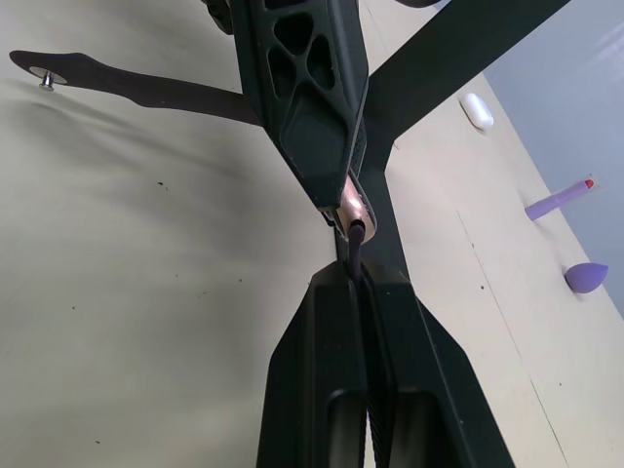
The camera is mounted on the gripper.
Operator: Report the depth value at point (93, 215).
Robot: 131 mm
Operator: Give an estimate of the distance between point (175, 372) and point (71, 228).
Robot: 58 mm
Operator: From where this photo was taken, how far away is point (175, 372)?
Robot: 123 mm
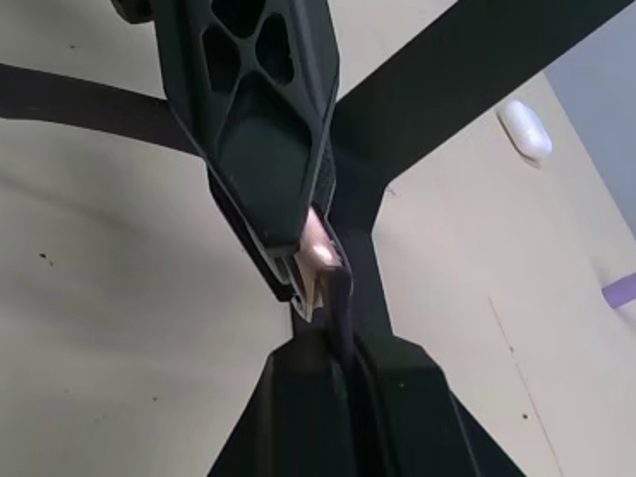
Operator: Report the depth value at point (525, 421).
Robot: 321 mm
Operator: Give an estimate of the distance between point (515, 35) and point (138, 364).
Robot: 169 mm
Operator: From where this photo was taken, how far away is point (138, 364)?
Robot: 179 mm
